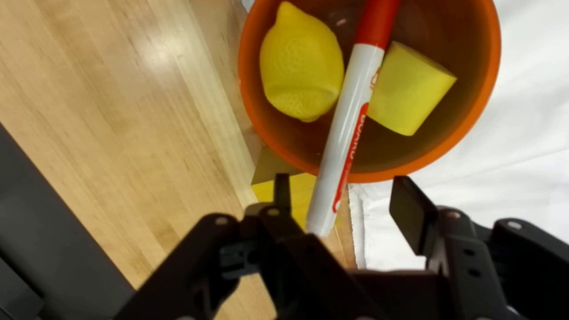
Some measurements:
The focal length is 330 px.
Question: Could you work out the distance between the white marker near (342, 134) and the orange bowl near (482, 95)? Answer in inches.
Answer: 2.7 in

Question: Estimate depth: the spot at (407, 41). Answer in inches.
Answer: 7.9 in

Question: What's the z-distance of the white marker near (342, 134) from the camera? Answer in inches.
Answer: 6.2 in

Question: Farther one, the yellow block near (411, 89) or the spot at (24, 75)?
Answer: The spot at (24, 75)

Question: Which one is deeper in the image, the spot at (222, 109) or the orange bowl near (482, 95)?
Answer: The spot at (222, 109)

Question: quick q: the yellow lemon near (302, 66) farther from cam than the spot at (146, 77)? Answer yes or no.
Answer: No

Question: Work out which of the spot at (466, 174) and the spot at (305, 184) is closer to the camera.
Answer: The spot at (305, 184)

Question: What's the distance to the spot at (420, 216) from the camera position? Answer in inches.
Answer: 5.3 in

